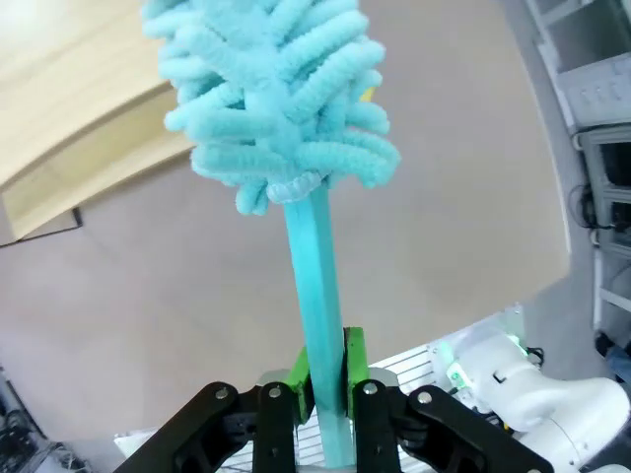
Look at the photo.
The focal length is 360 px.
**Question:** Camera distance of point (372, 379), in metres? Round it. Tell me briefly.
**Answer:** Point (372, 379) appears at a camera distance of 0.11 metres.

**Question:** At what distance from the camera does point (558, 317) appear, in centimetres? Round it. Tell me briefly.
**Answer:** From the viewpoint of this photo, point (558, 317) is 145 centimetres away.

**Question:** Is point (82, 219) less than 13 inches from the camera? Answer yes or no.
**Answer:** No.

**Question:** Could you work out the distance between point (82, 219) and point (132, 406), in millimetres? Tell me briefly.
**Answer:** The distance of point (82, 219) from point (132, 406) is about 359 millimetres.

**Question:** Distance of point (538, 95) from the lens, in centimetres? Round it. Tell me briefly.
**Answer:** Point (538, 95) sits 132 centimetres from the camera.

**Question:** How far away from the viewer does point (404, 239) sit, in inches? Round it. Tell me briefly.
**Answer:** The camera is separated from point (404, 239) by 21 inches.

